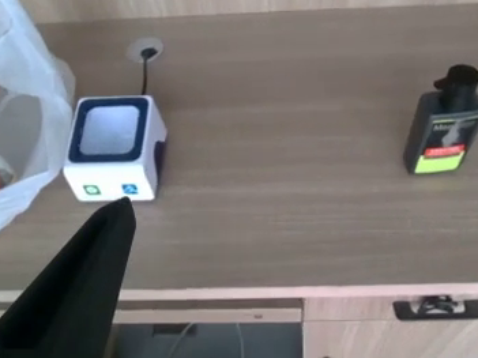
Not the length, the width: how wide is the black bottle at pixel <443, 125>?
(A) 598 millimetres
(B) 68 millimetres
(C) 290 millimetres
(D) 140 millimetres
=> B
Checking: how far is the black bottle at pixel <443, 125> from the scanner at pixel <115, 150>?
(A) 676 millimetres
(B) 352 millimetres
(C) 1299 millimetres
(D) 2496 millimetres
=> B
